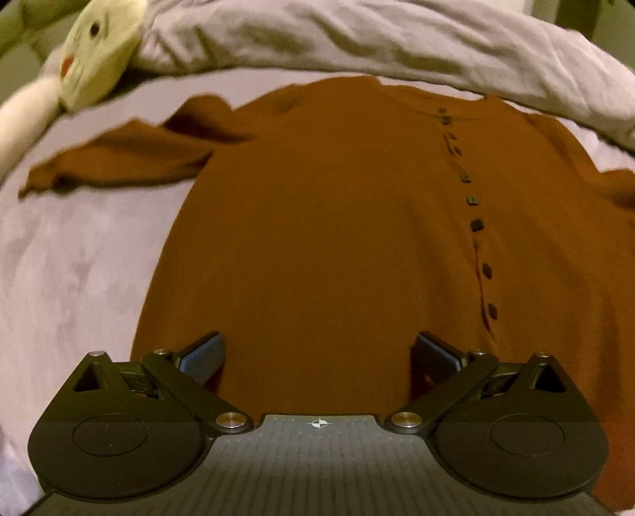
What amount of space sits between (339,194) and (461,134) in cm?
18.0

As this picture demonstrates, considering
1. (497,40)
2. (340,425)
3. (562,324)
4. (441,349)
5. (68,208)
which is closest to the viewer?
(340,425)

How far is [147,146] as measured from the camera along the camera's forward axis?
0.276 metres

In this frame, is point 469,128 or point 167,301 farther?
point 469,128

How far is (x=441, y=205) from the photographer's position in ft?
0.734

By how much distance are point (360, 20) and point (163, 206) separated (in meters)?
0.406

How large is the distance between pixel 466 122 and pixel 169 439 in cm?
39.2

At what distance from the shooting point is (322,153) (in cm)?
26.4

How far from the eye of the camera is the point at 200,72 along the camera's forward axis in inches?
17.41

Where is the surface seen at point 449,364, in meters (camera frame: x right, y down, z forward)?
(0.051, 0.039, 0.102)

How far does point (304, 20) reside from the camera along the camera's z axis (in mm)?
359

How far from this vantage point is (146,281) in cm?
20.8

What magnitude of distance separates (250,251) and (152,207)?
0.129 meters

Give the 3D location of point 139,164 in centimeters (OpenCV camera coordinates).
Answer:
(-19.3, -10.8, 27.0)

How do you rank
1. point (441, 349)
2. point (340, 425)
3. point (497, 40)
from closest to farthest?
1. point (340, 425)
2. point (441, 349)
3. point (497, 40)

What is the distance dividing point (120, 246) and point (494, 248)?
0.317 m

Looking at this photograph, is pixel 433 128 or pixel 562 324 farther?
pixel 433 128

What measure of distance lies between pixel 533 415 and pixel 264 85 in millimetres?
471

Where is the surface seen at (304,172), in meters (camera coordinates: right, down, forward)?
(-0.010, -0.078, 0.248)

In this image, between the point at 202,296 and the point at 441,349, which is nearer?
the point at 441,349

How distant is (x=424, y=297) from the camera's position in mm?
181

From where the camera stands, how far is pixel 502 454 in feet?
0.139

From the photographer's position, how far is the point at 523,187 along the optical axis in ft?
0.770
